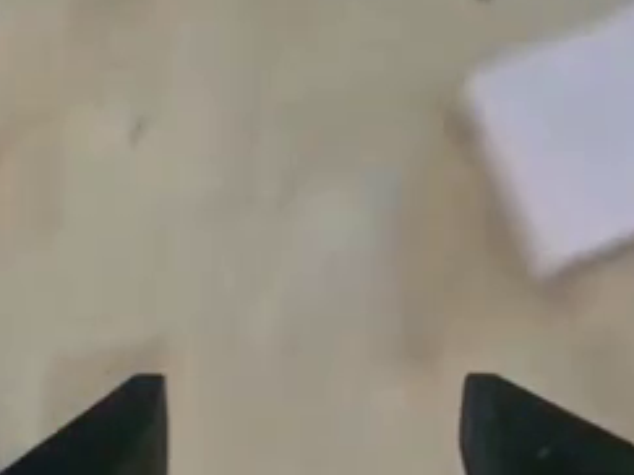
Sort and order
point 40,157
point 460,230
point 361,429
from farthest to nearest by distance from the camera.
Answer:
point 40,157
point 460,230
point 361,429

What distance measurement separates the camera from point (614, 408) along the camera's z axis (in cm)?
24.7

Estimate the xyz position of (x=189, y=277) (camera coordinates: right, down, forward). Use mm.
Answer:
(-47, 15, 302)

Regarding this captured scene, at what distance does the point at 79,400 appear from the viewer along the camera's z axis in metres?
0.292

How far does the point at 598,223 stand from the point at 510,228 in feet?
0.091

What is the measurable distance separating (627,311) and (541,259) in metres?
0.029

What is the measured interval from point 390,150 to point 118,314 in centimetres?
11.4

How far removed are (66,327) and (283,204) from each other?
9.2cm

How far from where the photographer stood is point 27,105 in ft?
1.185

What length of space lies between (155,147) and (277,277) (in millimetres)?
81

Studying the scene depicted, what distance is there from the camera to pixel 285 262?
29.5 centimetres

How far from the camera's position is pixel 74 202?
0.331 metres

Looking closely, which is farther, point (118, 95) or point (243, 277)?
point (118, 95)

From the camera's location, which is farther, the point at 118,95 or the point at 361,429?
the point at 118,95

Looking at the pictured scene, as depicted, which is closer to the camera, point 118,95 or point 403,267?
point 403,267

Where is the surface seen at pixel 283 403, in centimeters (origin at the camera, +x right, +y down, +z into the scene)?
(-1.2, 5.4, 27.3)

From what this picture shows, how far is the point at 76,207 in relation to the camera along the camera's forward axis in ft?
1.082

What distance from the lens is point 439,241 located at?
284 millimetres

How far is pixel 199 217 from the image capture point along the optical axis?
31.2cm

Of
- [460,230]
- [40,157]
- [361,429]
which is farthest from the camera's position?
[40,157]

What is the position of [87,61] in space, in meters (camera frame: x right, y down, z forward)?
(-0.100, -0.076, 0.363)

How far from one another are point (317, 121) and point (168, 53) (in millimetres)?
78

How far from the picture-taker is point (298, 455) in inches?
10.39
